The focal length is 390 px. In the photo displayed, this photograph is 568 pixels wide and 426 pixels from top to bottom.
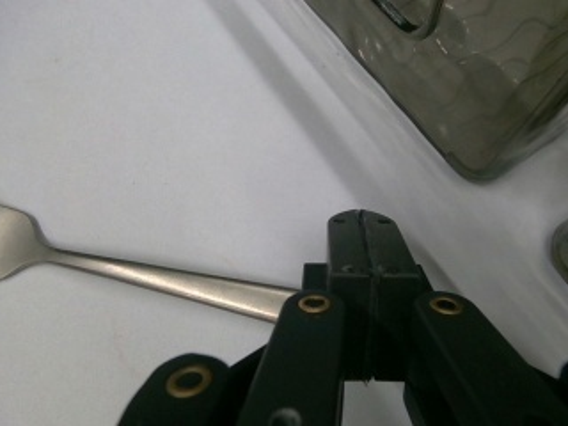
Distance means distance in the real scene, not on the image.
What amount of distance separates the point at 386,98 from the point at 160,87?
0.259ft

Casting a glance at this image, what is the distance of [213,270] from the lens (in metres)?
0.11

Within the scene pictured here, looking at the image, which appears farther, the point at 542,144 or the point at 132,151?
the point at 132,151

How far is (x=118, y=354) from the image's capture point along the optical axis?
0.362 ft

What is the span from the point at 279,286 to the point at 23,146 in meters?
0.10

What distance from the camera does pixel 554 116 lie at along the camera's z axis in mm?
86

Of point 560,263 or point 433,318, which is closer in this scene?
point 433,318

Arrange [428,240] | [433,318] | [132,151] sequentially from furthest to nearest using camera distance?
[132,151] → [428,240] → [433,318]

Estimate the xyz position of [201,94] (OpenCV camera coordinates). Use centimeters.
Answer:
(-2.8, -4.1, 13.7)

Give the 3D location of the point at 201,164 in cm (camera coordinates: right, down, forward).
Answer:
(-2.6, -1.6, 12.8)

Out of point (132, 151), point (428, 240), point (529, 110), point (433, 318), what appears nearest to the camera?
point (433, 318)

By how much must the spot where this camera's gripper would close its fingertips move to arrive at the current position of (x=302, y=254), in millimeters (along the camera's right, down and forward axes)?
(-14, 6, 1)

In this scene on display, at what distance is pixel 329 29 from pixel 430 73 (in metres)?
0.05

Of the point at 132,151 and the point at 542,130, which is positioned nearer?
the point at 542,130

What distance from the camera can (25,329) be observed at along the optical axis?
0.382 ft

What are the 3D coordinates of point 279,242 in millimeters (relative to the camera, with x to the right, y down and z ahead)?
(-1, 9, 114)

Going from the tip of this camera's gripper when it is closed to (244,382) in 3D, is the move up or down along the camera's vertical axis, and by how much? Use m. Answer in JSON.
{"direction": "down", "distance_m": 0.020}

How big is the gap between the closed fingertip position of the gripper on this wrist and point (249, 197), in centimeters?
3.3

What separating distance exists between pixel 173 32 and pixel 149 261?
0.289ft

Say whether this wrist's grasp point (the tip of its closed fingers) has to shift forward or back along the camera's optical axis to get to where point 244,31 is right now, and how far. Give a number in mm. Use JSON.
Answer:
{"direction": "forward", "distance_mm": 34}

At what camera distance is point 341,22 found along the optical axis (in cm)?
12.7

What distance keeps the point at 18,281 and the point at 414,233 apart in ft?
0.39

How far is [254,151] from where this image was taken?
12.7 cm

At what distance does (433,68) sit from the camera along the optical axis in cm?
9.8

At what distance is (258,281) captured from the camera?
111 millimetres

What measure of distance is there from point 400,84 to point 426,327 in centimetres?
8.0

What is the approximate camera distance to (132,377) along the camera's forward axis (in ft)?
0.35
